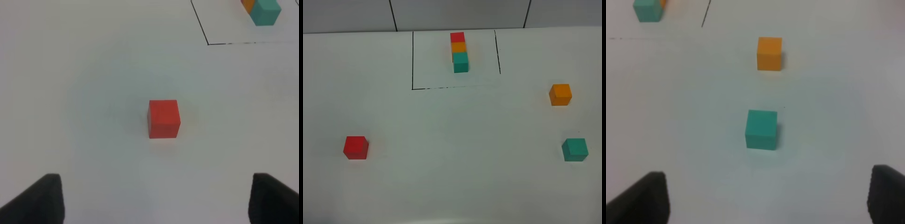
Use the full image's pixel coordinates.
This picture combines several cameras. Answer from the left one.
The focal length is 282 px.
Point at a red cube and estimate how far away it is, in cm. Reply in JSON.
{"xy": [164, 119], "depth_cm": 37.2}
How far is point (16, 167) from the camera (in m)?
0.355
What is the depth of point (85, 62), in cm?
47.8
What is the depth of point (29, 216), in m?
0.095
